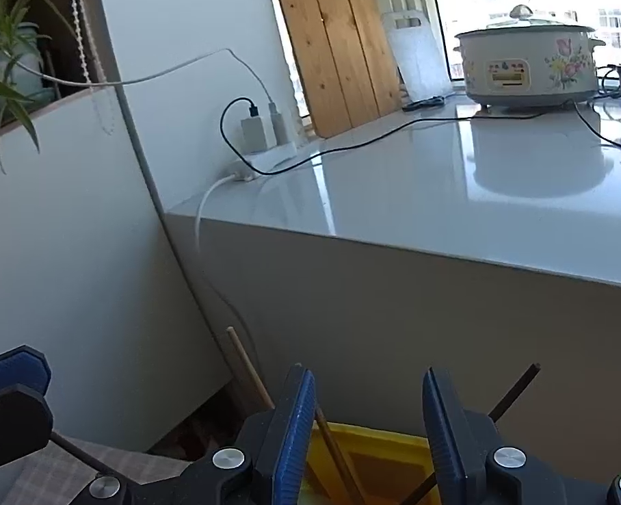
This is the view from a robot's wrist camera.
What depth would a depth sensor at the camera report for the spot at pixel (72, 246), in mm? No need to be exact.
Around 503 millimetres.

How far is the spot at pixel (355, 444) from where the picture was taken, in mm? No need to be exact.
Around 224 millimetres.

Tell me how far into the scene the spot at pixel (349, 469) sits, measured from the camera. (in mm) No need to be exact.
Around 235 millimetres.

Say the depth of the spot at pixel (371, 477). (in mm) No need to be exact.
Around 231 millimetres.

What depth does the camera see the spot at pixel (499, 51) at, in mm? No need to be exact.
Around 580 millimetres.

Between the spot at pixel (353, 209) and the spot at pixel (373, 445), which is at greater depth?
The spot at pixel (353, 209).

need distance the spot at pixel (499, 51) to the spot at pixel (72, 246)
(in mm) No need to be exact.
Around 701 millimetres.

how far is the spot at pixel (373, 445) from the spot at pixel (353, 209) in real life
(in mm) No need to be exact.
Around 232 millimetres.

